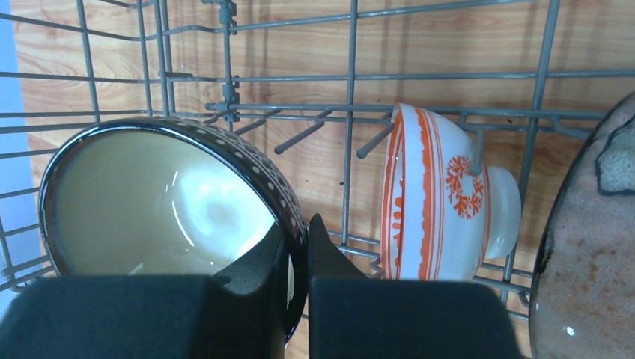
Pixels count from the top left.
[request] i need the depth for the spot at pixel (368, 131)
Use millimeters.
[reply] about 255 millimeters
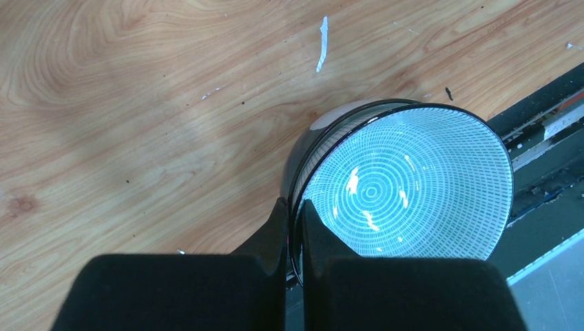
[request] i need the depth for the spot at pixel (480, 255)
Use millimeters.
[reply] about 153 millimeters
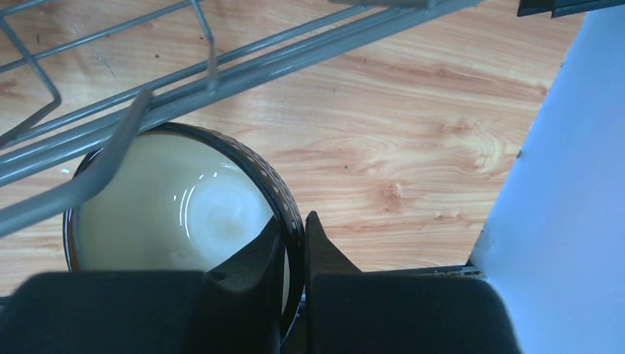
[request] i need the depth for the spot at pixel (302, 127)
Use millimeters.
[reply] about 300 millimeters
